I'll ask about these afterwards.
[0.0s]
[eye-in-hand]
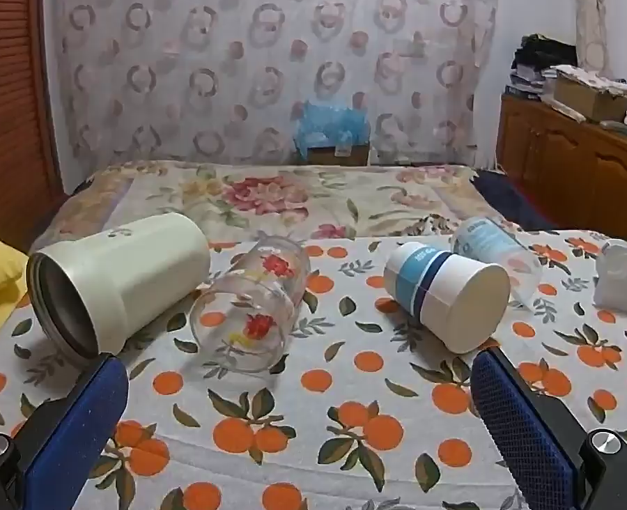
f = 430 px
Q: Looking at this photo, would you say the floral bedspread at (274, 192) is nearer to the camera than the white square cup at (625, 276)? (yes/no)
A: no
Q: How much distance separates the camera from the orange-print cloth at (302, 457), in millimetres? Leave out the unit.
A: 227
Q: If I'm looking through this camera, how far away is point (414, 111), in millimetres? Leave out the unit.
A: 2123
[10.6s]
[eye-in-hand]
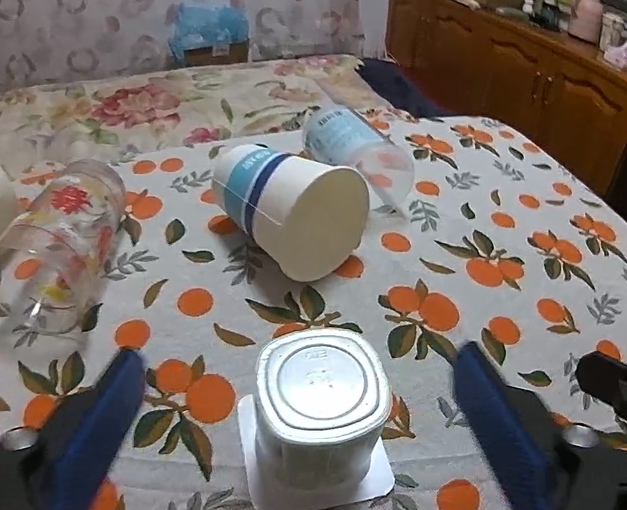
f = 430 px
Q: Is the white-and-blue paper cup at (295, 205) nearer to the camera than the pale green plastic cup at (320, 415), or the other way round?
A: pale green plastic cup
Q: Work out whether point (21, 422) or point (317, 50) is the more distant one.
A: point (317, 50)
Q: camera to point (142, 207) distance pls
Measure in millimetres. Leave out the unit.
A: 303
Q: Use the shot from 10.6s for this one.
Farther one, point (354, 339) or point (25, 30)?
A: point (25, 30)
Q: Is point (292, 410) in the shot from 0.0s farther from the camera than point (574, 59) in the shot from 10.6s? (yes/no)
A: no
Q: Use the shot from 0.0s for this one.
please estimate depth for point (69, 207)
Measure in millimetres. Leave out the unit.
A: 1025
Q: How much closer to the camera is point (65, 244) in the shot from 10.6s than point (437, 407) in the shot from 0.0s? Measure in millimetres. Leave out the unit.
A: 66
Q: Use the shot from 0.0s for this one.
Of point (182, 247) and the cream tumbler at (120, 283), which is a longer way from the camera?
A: point (182, 247)
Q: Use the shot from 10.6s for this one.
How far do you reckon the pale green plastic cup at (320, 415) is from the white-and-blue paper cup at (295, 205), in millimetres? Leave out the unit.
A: 116
